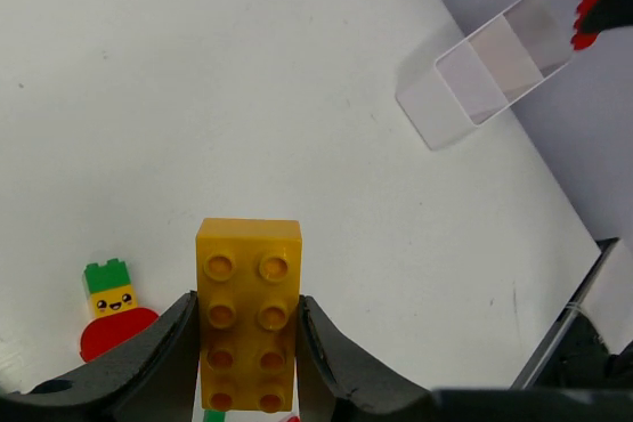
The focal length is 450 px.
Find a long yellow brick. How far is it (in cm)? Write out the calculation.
Position in the image: (248, 309)
Edges: (243, 410), (250, 219)
Span in the image = √((250 - 243)² + (410 - 219)²) = 191 px
True span ≈ 6.4 cm
Distance = focal length · true span / span in the image = 450 · 6.4 / 191 = 15.1 cm
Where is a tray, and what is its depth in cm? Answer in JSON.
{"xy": [485, 70], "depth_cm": 52.5}
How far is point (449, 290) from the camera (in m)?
0.54
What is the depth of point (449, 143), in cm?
56.3
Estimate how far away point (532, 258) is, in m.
0.62
